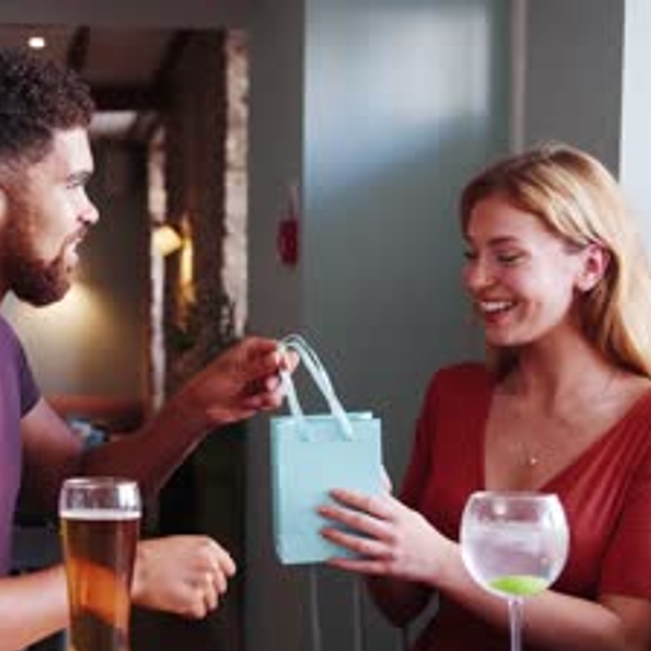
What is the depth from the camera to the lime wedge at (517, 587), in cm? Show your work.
Edge pixels: (491, 586), (548, 586)
True span across the line of sight ≈ 5.6 cm
Apparent span = 548 − 491 = 57 px
Focal length ≈ 1330 px
Depth = focal length × true span / apparent span = 1330 × 5.6 / 57 = 130.7 cm
